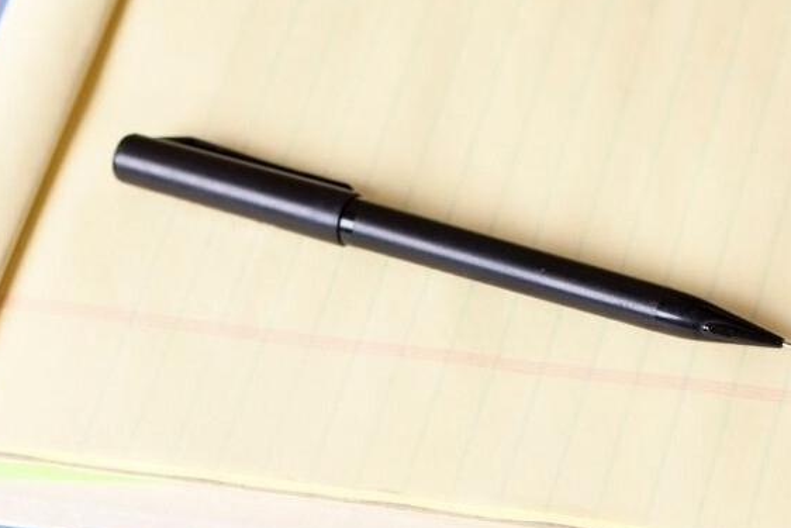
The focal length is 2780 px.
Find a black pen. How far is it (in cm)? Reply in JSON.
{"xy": [413, 238], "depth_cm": 54.0}
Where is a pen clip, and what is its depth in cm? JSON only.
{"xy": [259, 162], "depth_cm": 55.5}
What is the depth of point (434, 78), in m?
0.569
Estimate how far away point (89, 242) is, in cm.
55.8
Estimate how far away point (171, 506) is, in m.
0.536
